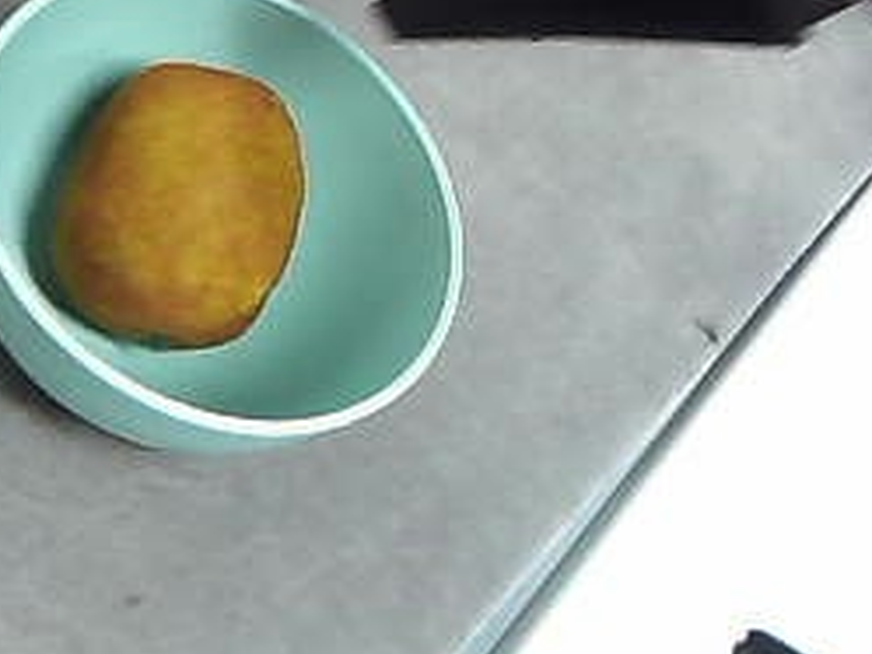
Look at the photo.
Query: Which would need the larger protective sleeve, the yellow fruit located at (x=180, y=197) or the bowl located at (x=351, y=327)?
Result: the bowl
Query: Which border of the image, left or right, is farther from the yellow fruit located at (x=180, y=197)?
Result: right
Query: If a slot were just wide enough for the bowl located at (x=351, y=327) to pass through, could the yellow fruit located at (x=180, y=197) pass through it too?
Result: yes
